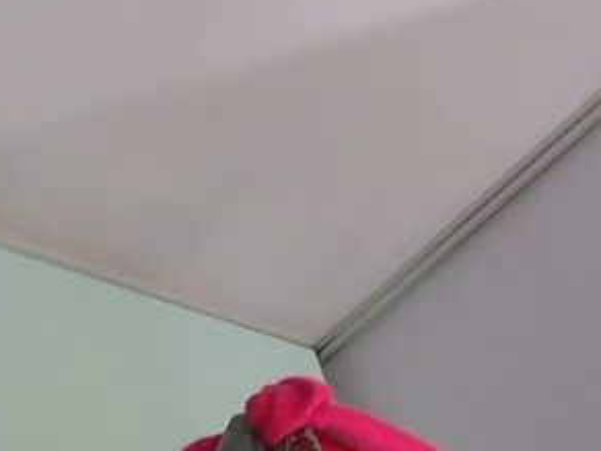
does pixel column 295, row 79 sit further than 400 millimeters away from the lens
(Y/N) Y.
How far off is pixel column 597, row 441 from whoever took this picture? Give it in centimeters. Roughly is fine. 98
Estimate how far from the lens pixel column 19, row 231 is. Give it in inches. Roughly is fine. 40
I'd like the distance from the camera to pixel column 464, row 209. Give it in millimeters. 1234
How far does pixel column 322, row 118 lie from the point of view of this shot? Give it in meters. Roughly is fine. 1.04
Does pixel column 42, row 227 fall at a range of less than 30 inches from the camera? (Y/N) N.
